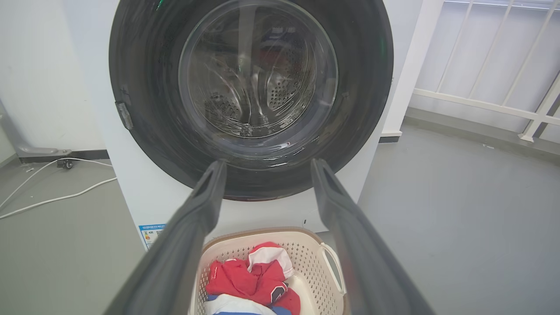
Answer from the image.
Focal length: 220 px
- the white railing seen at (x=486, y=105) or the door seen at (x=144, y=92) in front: the door
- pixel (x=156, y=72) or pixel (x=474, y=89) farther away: pixel (x=474, y=89)
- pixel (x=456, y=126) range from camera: 151.7 cm
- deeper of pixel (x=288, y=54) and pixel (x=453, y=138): pixel (x=453, y=138)
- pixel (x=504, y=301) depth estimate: 53.5 cm
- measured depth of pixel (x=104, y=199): 79.6 cm
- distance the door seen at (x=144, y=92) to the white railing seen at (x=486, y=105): 204.3 cm
